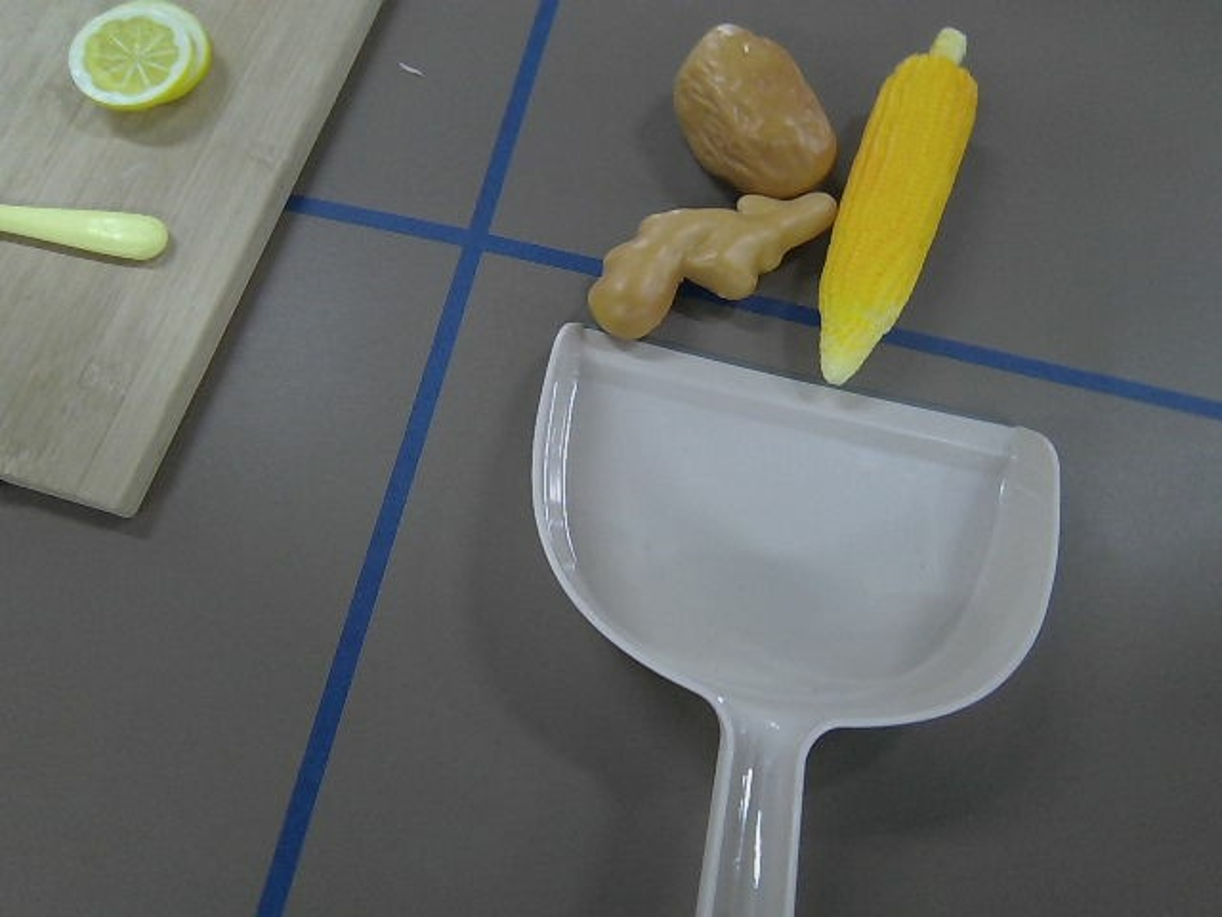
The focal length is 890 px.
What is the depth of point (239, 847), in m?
0.355
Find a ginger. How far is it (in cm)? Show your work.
Pixel: (715, 247)
Edge pixels: (588, 298), (834, 204)
Apparent span = sqrt((834 - 588)^2 + (298 - 204)^2) = 263 px
Physical span ≈ 13.2 cm
Depth = focal length * physical span / apparent span = 890 * 13.2 / 263 = 44.7 cm
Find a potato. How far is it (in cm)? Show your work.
Pixel: (753, 119)
Edge pixels: (701, 40), (798, 193)
Apparent span = sqrt((798 - 701)^2 + (193 - 40)^2) = 181 px
Physical span ≈ 8.8 cm
Depth = focal length * physical span / apparent span = 890 * 8.8 / 181 = 43.3 cm
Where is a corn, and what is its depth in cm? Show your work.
Pixel: (919, 128)
Edge pixels: (845, 189), (938, 222)
Apparent span = sqrt((938 - 845)^2 + (222 - 189)^2) = 99 px
Physical span ≈ 4.7 cm
Depth = focal length * physical span / apparent span = 890 * 4.7 / 99 = 42.3 cm
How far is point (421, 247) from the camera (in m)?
0.442
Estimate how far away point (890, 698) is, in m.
0.367
